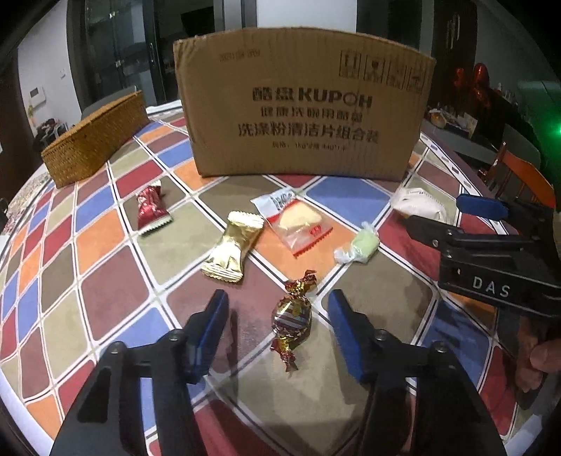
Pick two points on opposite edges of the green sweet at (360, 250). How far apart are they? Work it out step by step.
Real span ~ 1.9 cm
Edge pixels: (351, 240), (369, 259)
Apparent span = sqrt((369 - 351)**2 + (259 - 240)**2) = 26 px
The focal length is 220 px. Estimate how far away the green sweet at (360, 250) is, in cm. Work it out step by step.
Depth = focal length * real span / apparent span = 220 * 1.9 / 26 = 16.1 cm
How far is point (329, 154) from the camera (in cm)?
19.6
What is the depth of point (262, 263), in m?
0.152
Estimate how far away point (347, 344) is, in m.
0.082
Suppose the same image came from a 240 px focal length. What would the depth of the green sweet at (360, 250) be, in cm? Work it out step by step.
Depth = focal length * real span / apparent span = 240 * 1.9 / 26 = 17.5 cm
